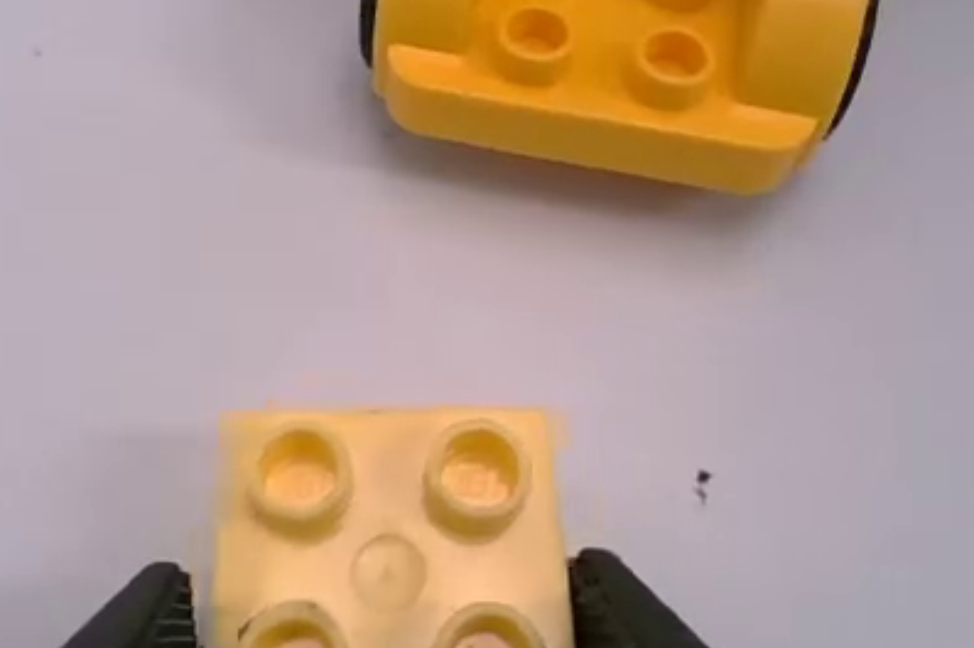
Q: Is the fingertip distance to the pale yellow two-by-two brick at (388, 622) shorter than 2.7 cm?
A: yep
